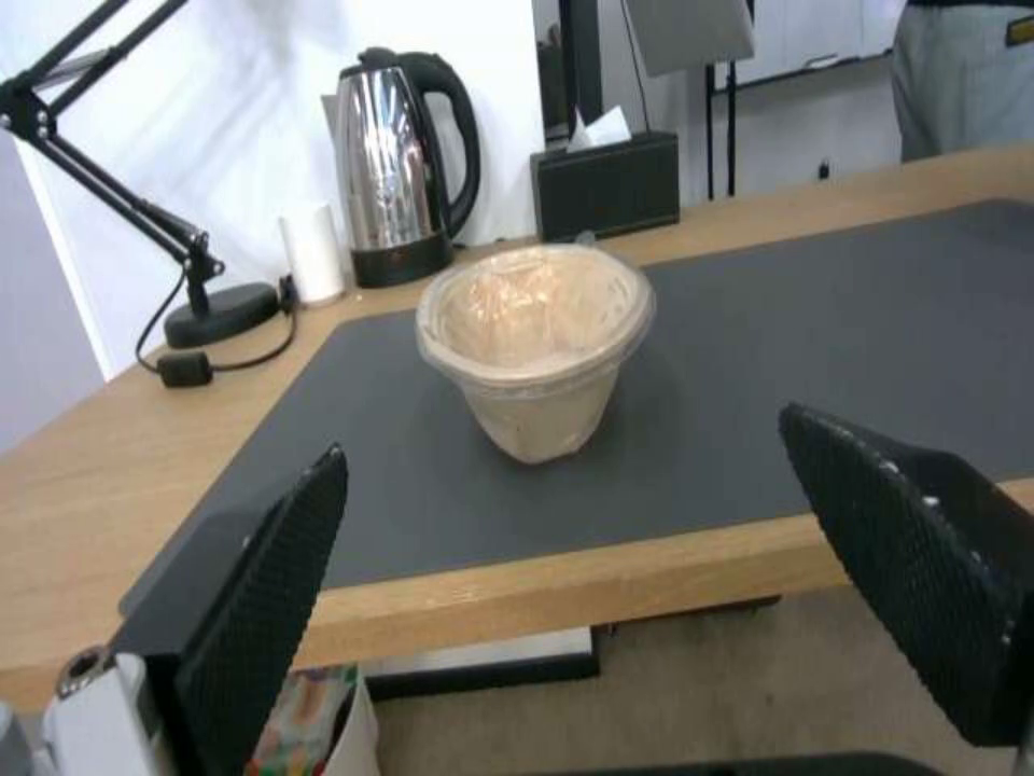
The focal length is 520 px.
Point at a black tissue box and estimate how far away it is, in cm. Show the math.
Position in the image: (609, 190)
Edges: (535, 202), (677, 174)
Apparent size = sqrt((677 - 535)**2 + (202 - 174)**2) = 145 px
Real size ~ 20.4 cm
Depth = focal length * real size / apparent size = 520 * 20.4 / 145 = 73.2 cm
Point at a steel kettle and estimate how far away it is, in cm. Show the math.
Position in the image: (404, 219)
Edges: (337, 171), (479, 157)
Apparent size = sqrt((479 - 337)**2 + (171 - 157)**2) = 143 px
Real size ~ 20.1 cm
Depth = focal length * real size / apparent size = 520 * 20.1 / 143 = 73.1 cm
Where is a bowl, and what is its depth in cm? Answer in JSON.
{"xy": [533, 330], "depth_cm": 40.4}
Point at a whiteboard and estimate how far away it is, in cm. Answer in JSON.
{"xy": [798, 33], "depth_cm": 234.9}
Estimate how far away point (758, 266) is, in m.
0.535
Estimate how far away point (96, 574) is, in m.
0.297
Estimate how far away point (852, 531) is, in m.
0.099
